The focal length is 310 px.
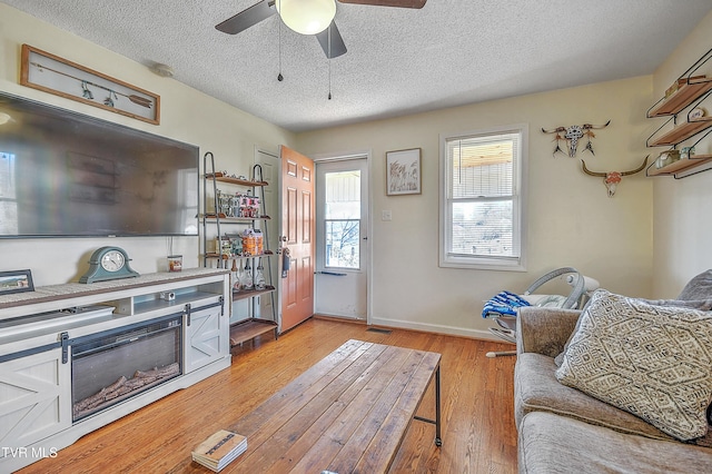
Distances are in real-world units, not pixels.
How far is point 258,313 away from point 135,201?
6.04 ft

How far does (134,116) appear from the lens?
238 cm

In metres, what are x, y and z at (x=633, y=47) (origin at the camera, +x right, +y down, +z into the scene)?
(2.02, -1.38, 2.23)

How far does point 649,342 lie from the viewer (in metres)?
1.17

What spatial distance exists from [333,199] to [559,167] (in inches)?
99.4

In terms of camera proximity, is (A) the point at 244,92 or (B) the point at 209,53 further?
(A) the point at 244,92

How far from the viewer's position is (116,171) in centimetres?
219

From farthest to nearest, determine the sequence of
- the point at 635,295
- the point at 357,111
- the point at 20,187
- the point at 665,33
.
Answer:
the point at 357,111
the point at 635,295
the point at 665,33
the point at 20,187

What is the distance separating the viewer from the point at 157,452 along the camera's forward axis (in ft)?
5.26

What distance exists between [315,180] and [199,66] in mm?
1890

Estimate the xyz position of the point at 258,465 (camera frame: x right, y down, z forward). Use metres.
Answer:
(-0.28, 0.67, 0.90)

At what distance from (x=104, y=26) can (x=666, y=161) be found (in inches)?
153

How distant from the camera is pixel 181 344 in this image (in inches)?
88.7

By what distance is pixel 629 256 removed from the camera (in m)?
2.73

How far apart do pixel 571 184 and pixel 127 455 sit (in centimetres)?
381

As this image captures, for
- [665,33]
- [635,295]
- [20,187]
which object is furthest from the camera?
[635,295]

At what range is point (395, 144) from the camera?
11.9ft

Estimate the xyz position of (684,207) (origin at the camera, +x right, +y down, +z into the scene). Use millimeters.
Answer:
(2327, -209, 2176)

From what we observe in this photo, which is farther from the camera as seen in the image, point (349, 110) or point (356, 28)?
point (349, 110)

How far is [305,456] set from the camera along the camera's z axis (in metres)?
0.94

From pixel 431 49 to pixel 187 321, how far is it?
2.69m

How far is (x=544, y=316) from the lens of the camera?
1.69 metres

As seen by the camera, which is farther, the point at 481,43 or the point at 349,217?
the point at 349,217
